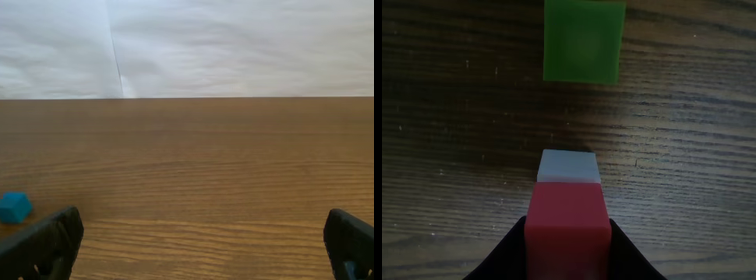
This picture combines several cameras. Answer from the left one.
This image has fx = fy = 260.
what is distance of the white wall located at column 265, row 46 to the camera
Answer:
About 55.7 cm
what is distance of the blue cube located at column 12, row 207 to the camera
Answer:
About 32.1 cm
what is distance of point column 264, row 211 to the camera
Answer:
About 31.8 cm
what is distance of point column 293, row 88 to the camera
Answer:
About 60.1 cm
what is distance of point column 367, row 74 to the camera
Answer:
About 56.3 cm
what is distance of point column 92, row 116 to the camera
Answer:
About 58.1 cm
